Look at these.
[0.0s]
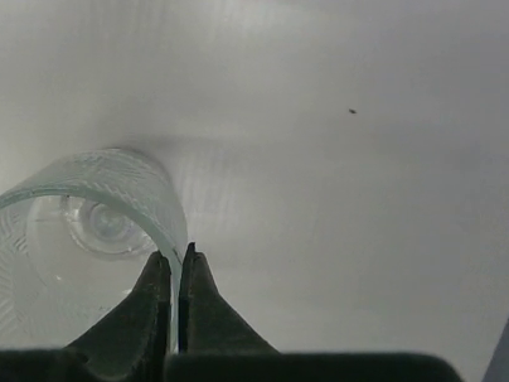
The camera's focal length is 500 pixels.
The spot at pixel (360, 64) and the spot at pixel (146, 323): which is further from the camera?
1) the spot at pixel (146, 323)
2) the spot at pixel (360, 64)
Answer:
2) the spot at pixel (360, 64)
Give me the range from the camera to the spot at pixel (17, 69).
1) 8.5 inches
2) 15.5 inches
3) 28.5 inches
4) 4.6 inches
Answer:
1) 8.5 inches
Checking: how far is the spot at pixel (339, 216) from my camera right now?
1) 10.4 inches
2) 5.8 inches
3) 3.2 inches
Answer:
1) 10.4 inches
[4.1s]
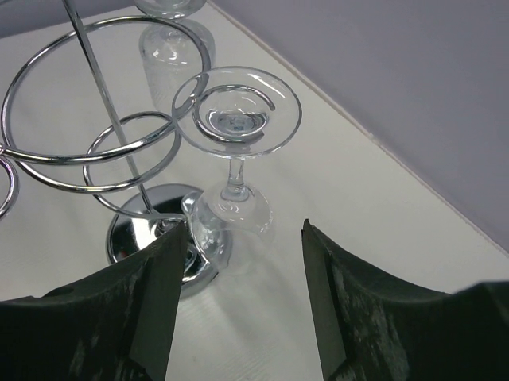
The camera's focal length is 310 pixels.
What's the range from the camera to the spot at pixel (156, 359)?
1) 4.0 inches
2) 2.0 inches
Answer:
1) 4.0 inches
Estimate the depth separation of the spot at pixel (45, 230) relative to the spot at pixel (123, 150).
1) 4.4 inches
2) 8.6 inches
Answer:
2) 8.6 inches
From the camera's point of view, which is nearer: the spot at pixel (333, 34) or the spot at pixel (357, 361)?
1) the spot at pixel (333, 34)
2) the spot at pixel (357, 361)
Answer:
2) the spot at pixel (357, 361)
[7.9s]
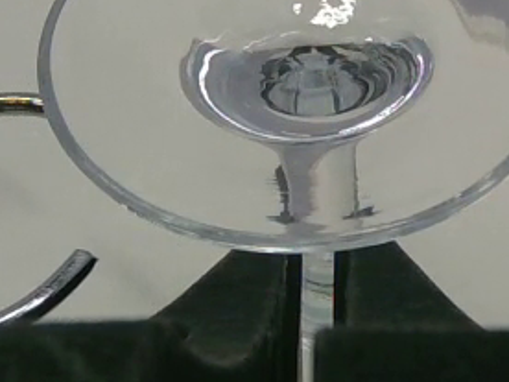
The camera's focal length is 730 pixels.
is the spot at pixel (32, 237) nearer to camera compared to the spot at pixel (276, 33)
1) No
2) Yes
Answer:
1) No
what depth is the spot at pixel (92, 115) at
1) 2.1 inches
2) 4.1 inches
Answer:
2) 4.1 inches
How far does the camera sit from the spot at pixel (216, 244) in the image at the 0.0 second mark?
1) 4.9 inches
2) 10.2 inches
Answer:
2) 10.2 inches
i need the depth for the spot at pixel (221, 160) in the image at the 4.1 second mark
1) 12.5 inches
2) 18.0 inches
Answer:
2) 18.0 inches
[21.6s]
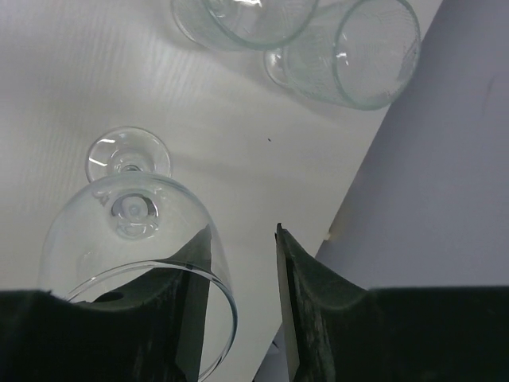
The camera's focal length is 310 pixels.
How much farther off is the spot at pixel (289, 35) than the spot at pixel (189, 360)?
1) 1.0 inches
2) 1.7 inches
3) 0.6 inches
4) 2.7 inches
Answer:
4) 2.7 inches
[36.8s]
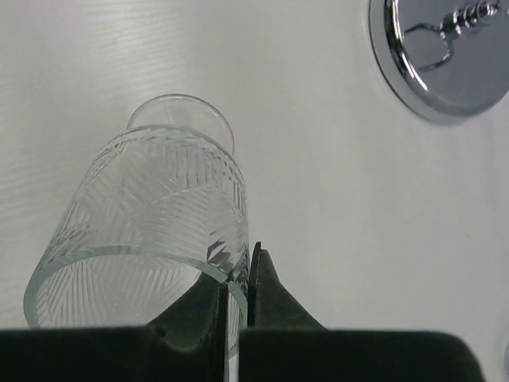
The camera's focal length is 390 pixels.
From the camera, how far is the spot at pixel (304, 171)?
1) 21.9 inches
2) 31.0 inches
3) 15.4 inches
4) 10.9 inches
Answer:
4) 10.9 inches
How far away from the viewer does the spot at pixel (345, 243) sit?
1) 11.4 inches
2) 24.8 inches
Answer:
1) 11.4 inches
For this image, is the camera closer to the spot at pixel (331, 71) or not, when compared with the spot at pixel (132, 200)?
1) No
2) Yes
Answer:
1) No
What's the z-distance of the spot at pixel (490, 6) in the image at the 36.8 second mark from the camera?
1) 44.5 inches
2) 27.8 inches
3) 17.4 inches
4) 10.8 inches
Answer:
4) 10.8 inches
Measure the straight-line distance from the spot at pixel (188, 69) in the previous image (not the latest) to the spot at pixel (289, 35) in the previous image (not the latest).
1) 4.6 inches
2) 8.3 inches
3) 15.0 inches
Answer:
1) 4.6 inches
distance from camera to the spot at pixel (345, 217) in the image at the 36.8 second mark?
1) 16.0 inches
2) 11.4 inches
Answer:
2) 11.4 inches
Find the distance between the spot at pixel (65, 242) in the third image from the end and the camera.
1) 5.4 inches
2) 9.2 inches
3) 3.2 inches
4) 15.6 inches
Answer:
4) 15.6 inches
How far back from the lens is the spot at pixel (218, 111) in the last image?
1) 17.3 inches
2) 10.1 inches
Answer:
2) 10.1 inches
